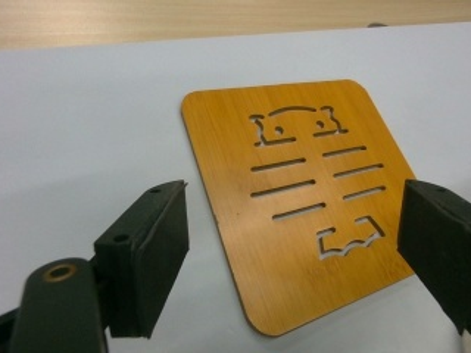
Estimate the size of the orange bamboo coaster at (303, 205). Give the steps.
Actual span ≈ 14.2 cm
Edge pixels: (278, 85), (347, 304)
Span in the image = √((347 - 278)² + (304 - 85)²) = 230 px
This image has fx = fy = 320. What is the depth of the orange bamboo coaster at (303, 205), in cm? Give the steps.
Distance from the camera = focal length × actual span / span in the image = 320 × 14.2 / 230 = 19.8 cm
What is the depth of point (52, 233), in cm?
13.8
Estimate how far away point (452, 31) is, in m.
0.341
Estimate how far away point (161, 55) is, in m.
0.202
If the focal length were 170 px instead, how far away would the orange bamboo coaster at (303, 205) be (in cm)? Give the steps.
Distance from the camera = focal length × actual span / span in the image = 170 × 14.2 / 230 = 10.5 cm
